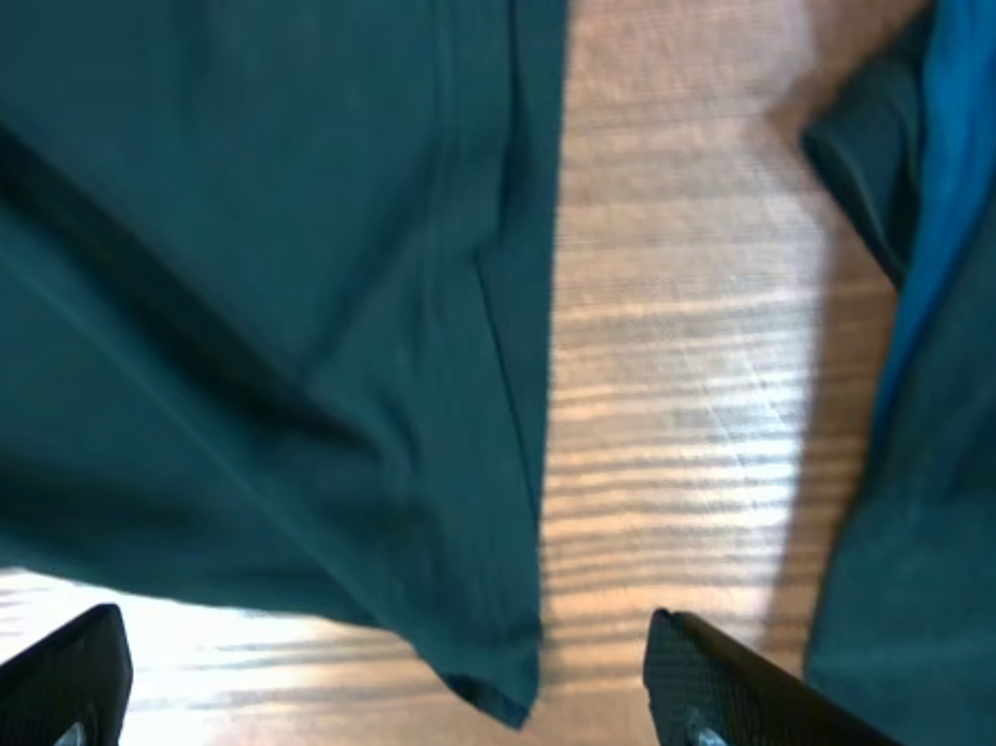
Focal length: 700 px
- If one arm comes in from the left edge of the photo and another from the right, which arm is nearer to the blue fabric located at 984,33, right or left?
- right
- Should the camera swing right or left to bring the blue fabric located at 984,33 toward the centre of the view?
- right
